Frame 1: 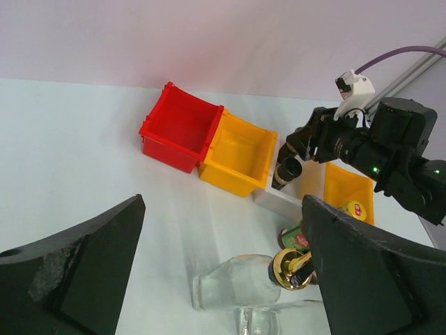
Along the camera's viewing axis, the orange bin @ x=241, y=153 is 23.9 inches out.
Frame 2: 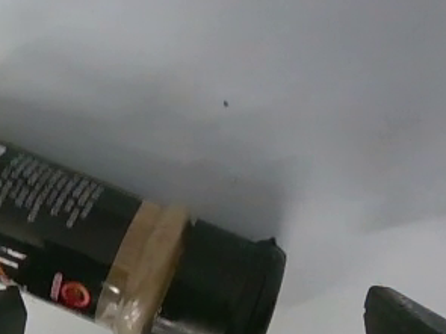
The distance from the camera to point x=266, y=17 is 6.1 inches.
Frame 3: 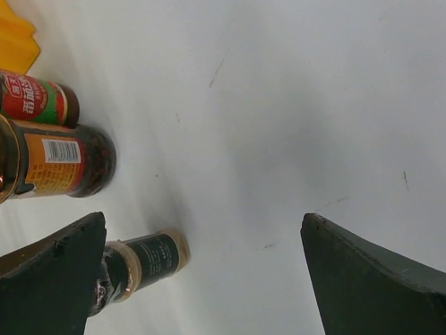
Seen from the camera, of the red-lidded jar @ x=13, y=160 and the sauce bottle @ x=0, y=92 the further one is the sauce bottle.
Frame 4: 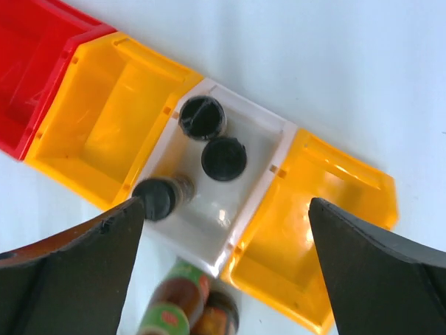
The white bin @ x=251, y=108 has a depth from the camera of 12.8 inches.
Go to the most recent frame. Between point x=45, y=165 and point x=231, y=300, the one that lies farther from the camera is point x=231, y=300.
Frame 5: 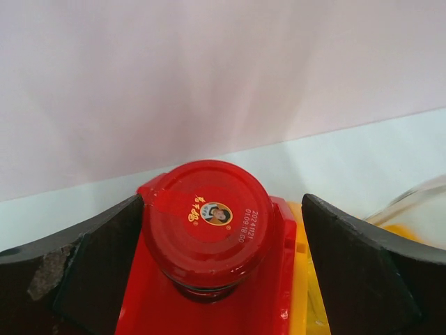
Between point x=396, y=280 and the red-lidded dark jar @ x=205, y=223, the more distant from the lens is the red-lidded dark jar @ x=205, y=223.
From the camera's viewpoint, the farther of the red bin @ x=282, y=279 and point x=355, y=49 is point x=355, y=49.
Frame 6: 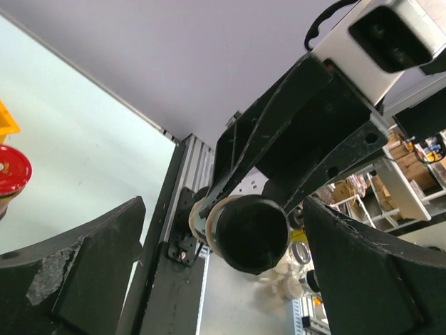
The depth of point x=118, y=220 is 4.5 inches.
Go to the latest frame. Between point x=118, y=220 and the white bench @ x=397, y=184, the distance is 39.6 inches.
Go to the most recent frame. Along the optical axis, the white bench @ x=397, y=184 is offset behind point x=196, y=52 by 7.9 inches.
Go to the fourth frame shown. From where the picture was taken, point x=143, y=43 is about 14.6 inches away.
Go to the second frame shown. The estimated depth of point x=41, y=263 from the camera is 5.6 inches.
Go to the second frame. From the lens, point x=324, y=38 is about 6.1 inches away.
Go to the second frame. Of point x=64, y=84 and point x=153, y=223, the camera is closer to point x=153, y=223.
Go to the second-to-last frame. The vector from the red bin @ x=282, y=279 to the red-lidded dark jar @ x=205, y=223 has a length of 3.3 inches.
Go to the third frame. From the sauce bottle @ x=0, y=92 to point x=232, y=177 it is 7.4 inches.
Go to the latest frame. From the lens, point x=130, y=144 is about 26.7 inches away.
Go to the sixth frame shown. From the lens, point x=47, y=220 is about 18.1 inches away.
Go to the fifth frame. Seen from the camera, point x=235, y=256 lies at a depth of 4.7 inches.
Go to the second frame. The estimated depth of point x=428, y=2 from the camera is 5.9 inches.
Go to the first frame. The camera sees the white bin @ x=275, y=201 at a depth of 20.7 inches.
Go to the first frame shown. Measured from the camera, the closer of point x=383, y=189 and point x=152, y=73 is point x=383, y=189.
